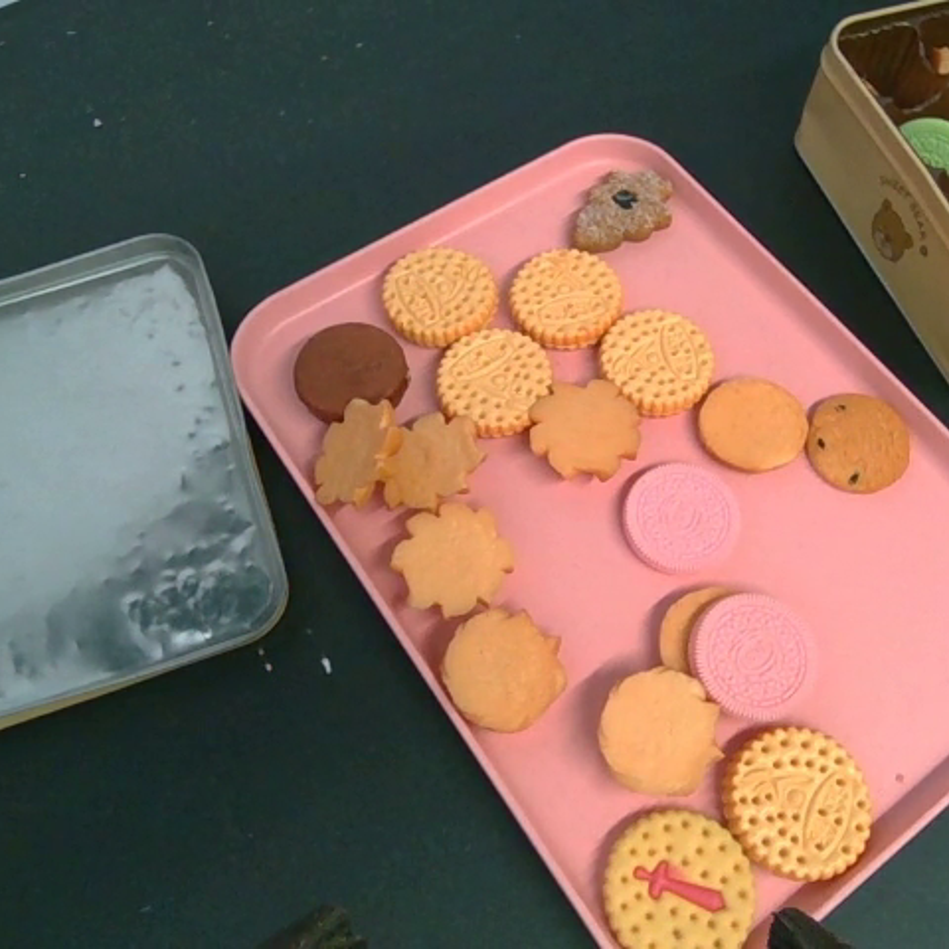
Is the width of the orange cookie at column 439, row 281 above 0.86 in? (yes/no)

Yes.

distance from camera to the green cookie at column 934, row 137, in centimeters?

Roughly 36.5 cm from the viewpoint.

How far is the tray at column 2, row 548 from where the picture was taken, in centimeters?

It's roughly 31.6 cm from the lens.

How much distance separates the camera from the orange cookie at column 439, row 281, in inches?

14.2 in.

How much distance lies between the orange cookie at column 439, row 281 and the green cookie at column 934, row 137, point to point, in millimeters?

Best guess: 220 mm.

